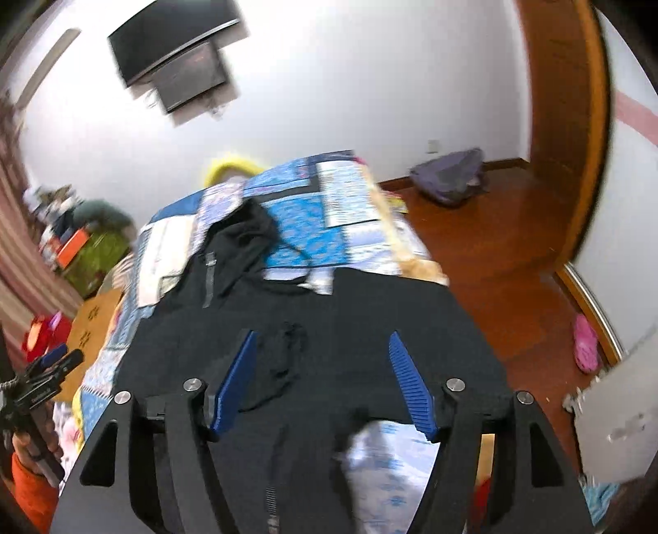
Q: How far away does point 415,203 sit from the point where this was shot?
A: 139 cm
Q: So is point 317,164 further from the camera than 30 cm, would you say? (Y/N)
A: Y
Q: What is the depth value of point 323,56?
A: 95 cm
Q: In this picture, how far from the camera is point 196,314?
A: 41 cm
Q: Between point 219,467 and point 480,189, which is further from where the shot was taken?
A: Point 480,189
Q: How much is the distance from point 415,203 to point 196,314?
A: 133 cm
